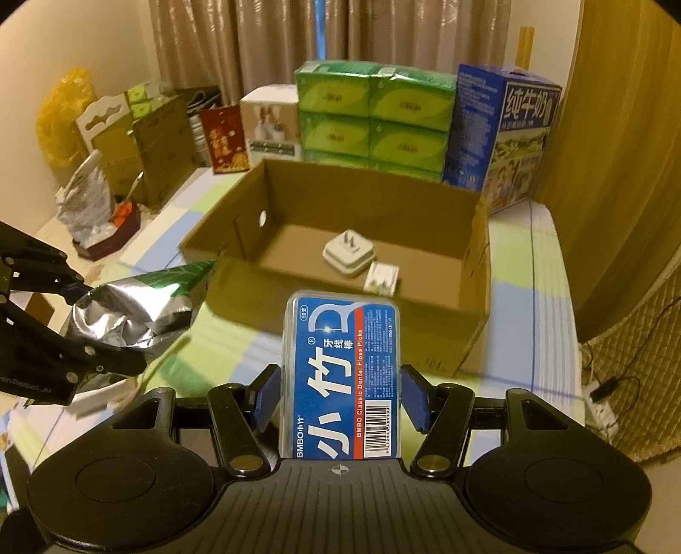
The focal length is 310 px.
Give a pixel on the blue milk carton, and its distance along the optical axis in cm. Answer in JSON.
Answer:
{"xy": [502, 128], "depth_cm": 39.5}

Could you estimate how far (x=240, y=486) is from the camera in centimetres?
4.9

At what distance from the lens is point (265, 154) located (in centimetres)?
59.7

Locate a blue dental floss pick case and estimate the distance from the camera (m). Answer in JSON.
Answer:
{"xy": [341, 375], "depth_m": 0.122}

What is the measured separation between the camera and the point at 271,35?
1.126 m

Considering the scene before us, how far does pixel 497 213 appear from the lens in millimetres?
559

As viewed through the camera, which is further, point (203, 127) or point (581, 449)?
point (203, 127)

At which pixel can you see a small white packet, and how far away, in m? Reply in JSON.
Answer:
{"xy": [383, 279], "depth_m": 0.421}

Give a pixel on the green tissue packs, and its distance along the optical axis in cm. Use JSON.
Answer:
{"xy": [375, 115], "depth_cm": 46.2}

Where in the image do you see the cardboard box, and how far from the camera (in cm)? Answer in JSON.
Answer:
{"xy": [341, 273], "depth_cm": 45.6}

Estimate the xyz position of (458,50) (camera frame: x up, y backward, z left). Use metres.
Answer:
(0.989, -0.945, -0.487)

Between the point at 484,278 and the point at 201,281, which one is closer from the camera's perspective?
the point at 201,281

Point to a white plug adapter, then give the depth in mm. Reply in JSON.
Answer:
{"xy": [350, 255], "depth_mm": 451}

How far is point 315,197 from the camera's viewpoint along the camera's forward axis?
476 mm

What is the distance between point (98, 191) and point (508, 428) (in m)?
1.348

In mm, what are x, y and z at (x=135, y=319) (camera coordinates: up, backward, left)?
(-15, -156, 116)

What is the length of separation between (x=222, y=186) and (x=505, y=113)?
56.6 centimetres

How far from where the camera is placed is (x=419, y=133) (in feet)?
1.511

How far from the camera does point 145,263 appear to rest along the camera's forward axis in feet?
1.618

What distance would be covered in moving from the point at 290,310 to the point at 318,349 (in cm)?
2.0

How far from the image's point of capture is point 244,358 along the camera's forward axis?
0.382 m

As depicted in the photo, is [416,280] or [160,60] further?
[160,60]

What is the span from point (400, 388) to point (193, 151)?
1566 mm
